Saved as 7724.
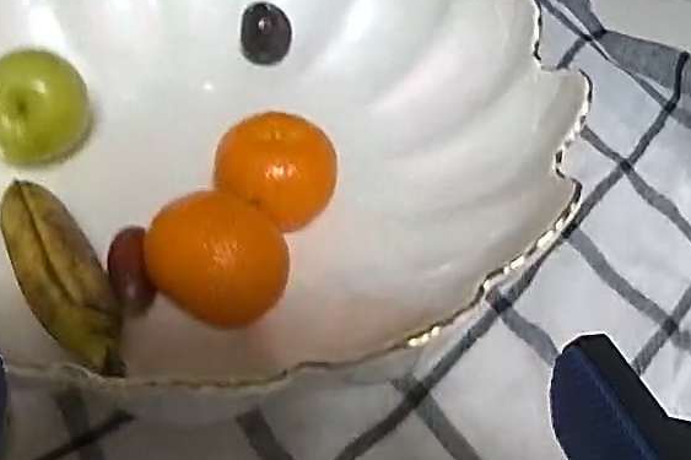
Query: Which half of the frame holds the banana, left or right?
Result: Left.
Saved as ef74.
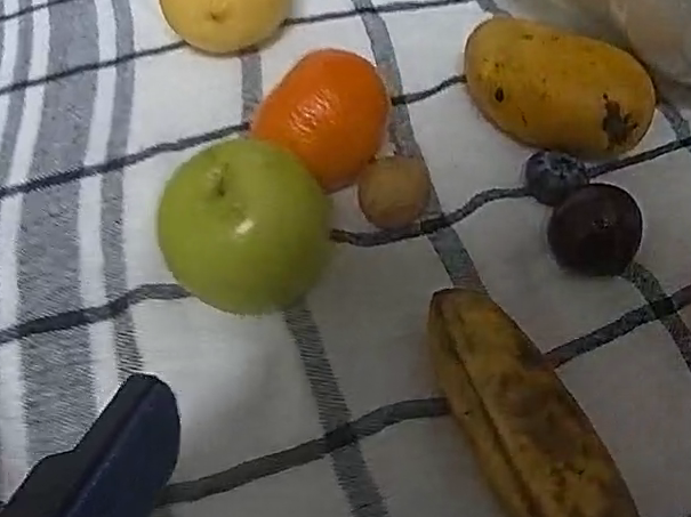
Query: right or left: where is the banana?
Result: Right.
